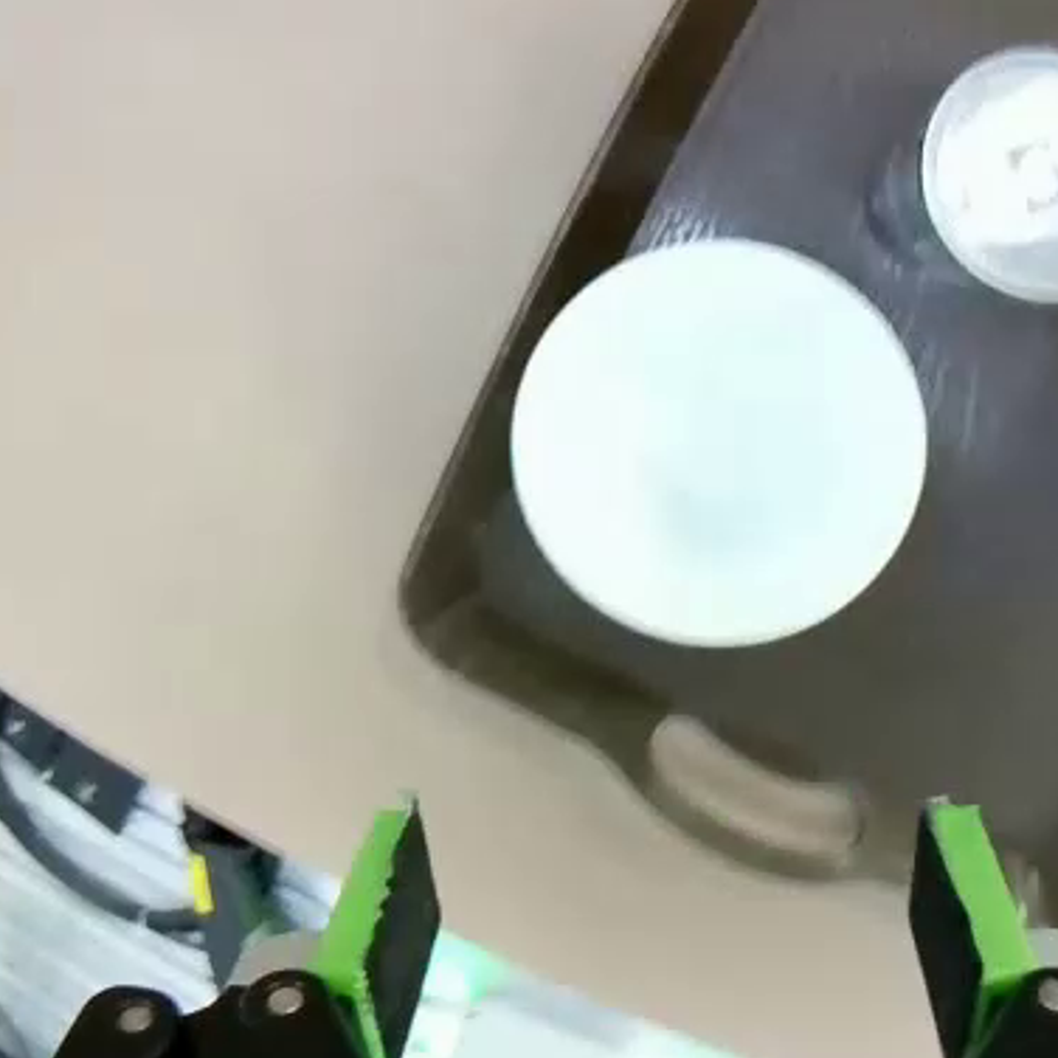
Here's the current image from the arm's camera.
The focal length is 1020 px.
* **the bowl at (716, 440) grasp width:** 115 millimetres.
